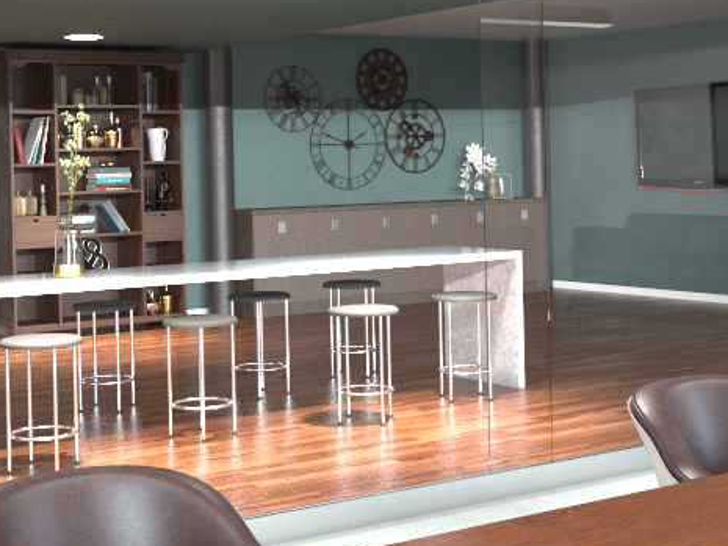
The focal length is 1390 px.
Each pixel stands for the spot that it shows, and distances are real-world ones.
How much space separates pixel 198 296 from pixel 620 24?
20.2ft

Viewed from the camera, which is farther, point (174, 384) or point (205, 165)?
point (205, 165)

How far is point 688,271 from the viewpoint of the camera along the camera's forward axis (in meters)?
5.34

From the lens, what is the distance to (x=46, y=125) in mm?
9518

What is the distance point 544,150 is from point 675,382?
246cm

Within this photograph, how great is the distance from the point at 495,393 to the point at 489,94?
103 cm

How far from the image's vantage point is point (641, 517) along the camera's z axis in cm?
182

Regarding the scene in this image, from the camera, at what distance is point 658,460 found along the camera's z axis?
2.37 meters

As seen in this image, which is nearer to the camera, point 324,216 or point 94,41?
point 94,41

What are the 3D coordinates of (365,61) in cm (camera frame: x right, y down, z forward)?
(1, -176, 1144)

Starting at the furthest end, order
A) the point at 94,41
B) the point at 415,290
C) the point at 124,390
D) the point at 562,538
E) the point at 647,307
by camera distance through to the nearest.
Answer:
the point at 415,290, the point at 94,41, the point at 124,390, the point at 647,307, the point at 562,538

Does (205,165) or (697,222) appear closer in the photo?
(697,222)

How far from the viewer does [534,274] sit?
194 inches

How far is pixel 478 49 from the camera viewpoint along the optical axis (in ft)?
39.8

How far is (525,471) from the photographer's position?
16.1ft

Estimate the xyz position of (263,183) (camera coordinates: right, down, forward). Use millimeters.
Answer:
(-795, -710, 10987)

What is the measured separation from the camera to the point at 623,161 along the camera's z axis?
5.12 metres

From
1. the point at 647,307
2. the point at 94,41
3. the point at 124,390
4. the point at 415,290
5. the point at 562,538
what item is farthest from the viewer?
the point at 415,290

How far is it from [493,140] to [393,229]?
644 cm

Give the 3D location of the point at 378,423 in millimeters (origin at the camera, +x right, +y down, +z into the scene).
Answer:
(63, 667, 6273)

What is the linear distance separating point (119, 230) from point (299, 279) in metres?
1.55

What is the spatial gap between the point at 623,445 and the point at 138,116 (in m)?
5.58

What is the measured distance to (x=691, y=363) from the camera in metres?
5.37
